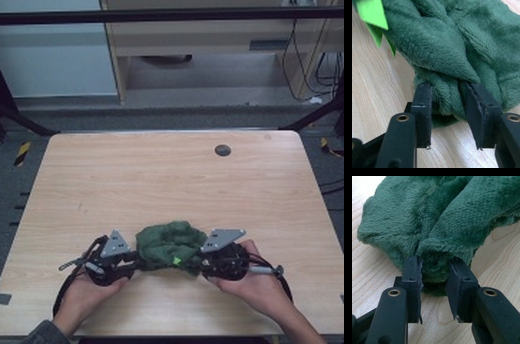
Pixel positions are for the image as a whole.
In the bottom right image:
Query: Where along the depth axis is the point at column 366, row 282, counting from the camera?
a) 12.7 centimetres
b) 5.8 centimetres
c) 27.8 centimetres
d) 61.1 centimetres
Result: a
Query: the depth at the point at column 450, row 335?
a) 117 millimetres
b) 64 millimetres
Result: a
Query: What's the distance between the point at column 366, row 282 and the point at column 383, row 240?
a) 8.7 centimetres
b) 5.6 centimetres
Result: b
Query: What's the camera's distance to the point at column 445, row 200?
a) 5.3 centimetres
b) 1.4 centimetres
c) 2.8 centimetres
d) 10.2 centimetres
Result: d
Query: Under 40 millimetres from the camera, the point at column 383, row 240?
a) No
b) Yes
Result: a
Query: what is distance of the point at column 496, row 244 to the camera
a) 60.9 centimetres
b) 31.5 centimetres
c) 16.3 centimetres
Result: c
